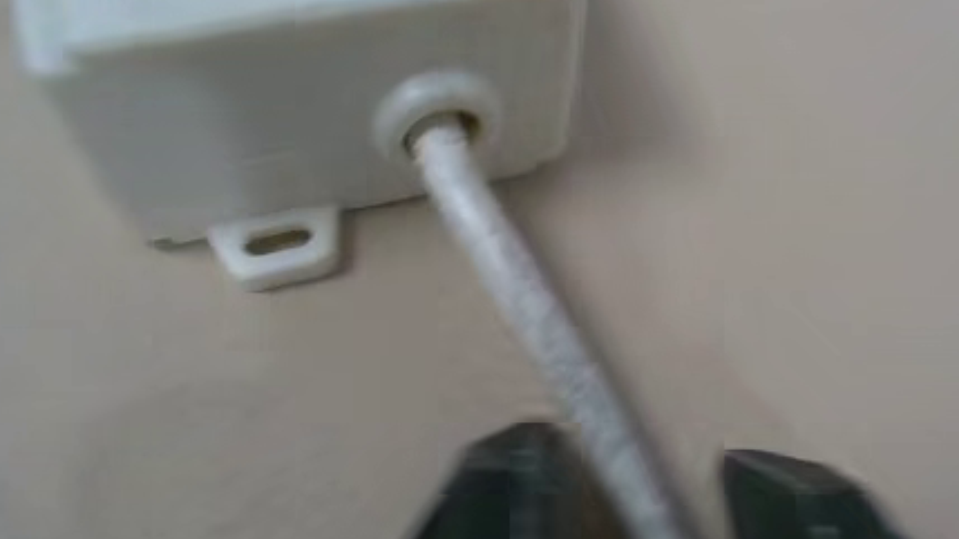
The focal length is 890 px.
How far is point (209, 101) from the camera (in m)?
0.11
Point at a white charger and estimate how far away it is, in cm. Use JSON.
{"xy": [247, 19], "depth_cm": 10.1}
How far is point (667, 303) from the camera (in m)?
0.13
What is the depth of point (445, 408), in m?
0.12
